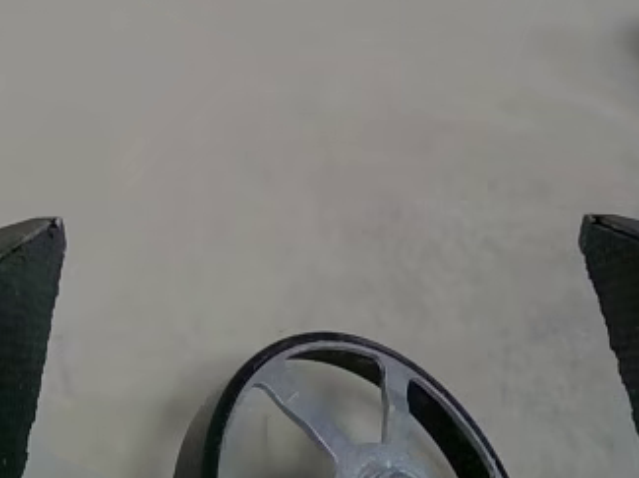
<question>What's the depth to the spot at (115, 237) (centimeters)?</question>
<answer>18.6 centimeters.</answer>
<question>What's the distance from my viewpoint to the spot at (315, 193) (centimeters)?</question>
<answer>22.0 centimeters.</answer>
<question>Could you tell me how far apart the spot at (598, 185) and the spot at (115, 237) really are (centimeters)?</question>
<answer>16.7 centimeters.</answer>
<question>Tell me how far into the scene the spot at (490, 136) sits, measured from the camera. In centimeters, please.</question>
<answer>27.2 centimeters.</answer>
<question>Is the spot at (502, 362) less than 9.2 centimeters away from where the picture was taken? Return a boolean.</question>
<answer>False</answer>
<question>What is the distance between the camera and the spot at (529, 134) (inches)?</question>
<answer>11.1 inches.</answer>
